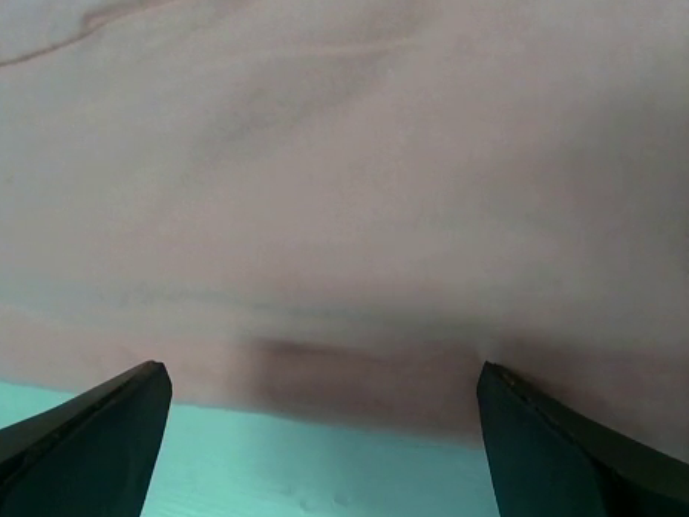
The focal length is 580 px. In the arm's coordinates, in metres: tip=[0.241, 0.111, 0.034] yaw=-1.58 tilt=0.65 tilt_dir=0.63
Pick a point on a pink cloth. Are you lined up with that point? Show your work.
Pink cloth: at (319, 177)
Going straight down, the gripper lands at: (361, 341)
Offset right in the image: about -0.012 m
Offset up in the image: about 0.047 m
Image right, in the arm's axes = (cos(yaw), sin(yaw)) = (cos(-1.58), sin(-1.58)) = (-0.009, -1.000)
Image up, in the arm's axes = (-sin(yaw), cos(yaw)) = (1.000, -0.009)
Move = offset right * image right + offset up * image up = -0.012 * (-0.009, -1.000) + 0.047 * (1.000, -0.009) = (0.047, 0.012) m
New position = tip + move = (0.241, 0.111) + (0.047, 0.012) = (0.288, 0.123) m
Distance to move = sqrt(0.047^2 + 0.012^2) = 0.049 m
Lined up (within 0.02 m)? 0.049 >= 0.02, so no
